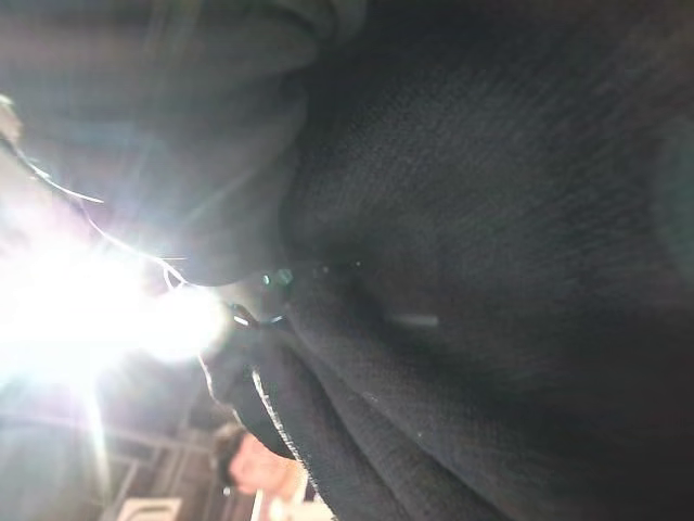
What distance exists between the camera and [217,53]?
0.06 metres

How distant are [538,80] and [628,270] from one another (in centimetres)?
4.4

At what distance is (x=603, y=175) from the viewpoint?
0.07 metres

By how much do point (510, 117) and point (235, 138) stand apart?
0.198 feet

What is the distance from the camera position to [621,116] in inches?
2.42

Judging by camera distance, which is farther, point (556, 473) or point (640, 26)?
point (556, 473)

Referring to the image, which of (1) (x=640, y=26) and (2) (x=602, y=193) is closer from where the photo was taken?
(1) (x=640, y=26)

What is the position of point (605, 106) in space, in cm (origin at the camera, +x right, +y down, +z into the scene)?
(5.0, -3.0, 6.3)

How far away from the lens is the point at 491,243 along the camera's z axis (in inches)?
3.19

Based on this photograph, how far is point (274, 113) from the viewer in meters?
0.07

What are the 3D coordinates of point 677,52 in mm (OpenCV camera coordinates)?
(51, -32, 49)

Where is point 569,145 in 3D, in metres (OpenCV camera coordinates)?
(0.049, -0.026, 0.072)

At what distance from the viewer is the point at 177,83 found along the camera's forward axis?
6.5 cm

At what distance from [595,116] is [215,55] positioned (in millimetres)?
72

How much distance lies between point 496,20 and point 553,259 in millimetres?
52

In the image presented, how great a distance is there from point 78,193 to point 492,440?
4.06 inches

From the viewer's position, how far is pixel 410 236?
0.265 ft

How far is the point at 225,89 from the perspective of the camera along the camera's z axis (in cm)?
6.7

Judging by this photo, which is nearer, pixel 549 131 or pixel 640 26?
pixel 640 26

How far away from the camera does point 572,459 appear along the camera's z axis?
7.1 cm

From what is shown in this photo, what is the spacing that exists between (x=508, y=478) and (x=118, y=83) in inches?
4.44
